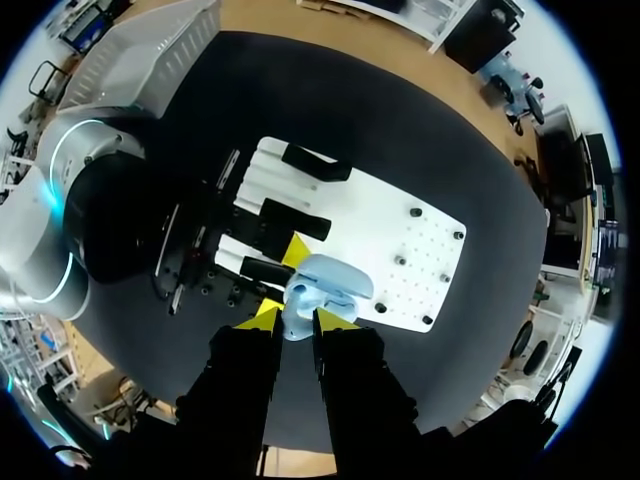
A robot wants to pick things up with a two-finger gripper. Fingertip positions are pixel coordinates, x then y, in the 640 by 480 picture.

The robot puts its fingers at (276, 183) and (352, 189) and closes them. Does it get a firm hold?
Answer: No

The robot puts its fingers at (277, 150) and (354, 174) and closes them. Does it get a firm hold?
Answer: Yes

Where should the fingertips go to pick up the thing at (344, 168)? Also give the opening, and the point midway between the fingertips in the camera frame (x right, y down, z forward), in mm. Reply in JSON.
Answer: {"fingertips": [[307, 186], [321, 150]], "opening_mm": 43, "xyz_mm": [8, -69, 216]}

